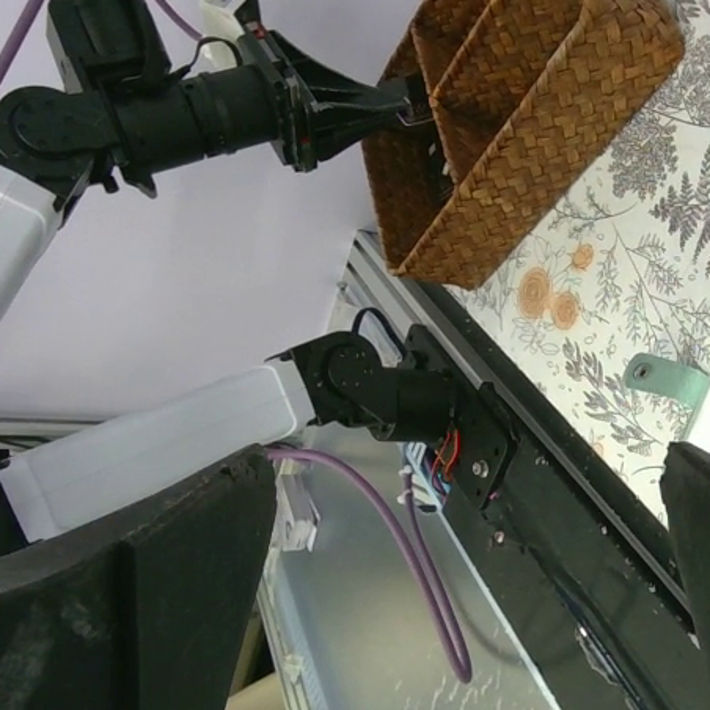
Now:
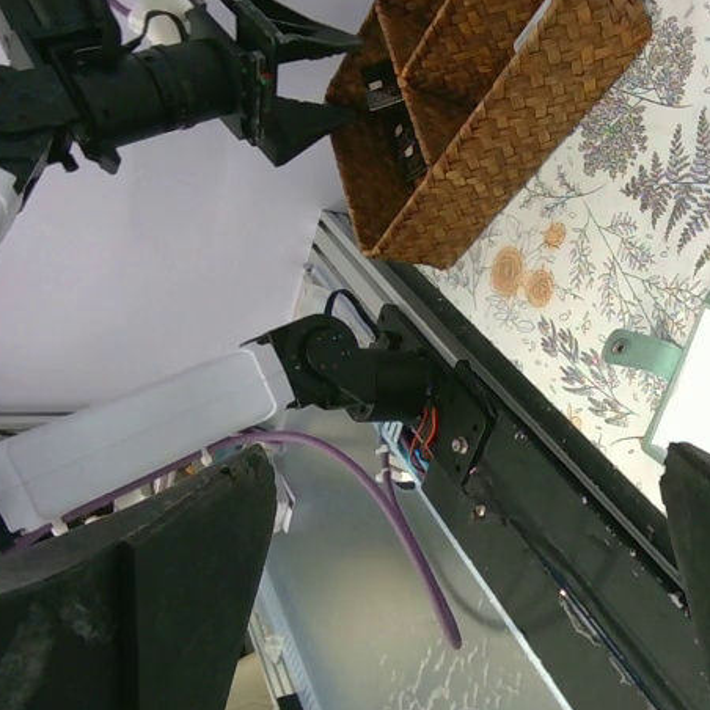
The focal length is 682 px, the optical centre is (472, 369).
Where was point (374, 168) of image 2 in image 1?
[406, 188]
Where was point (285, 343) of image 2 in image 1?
[307, 360]
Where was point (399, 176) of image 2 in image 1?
[431, 196]
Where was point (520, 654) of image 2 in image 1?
[534, 689]
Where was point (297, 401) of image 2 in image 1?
[318, 418]
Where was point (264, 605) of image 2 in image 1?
[285, 624]
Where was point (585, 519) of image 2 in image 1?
[604, 550]
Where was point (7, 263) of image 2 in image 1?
[50, 274]
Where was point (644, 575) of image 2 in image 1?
[664, 613]
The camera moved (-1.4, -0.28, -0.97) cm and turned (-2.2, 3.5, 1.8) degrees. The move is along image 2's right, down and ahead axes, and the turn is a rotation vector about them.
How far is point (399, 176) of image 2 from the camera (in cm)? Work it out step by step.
Match in image 1: (431, 196)
Lens distortion: small
Without the rotation = (431, 196) rotated by (2.2, -3.5, -1.8) degrees = (382, 169)
Shift in x = 382 − 399 = -17 px
Pixels from centre = 382 − 472 = -90 px
Depth = (focal length × move right − pixels from centre × move ahead) / shift = (682 × (-1.4) − (-90) × (-0.97)) / (-17) = (-954.8 − 87.3) / (-17) = -1042.1 / (-17) = 61.3 cm
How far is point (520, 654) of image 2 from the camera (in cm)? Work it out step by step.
Match in image 1: (534, 689)
Lens distortion: small
Without the rotation = (534, 689) rotated by (2.2, -3.5, -1.8) degrees = (501, 655)
Shift in x = 501 − 520 = -19 px
Pixels from centre = 501 − 472 = 29 px
Depth = (focal length × move right − pixels from centre × move ahead) / shift = (682 × (-1.4) − 29 × (-0.97)) / (-19) = (-954.8 − (-28.13)) / (-19) = -926.67 / (-19) = 48.8 cm
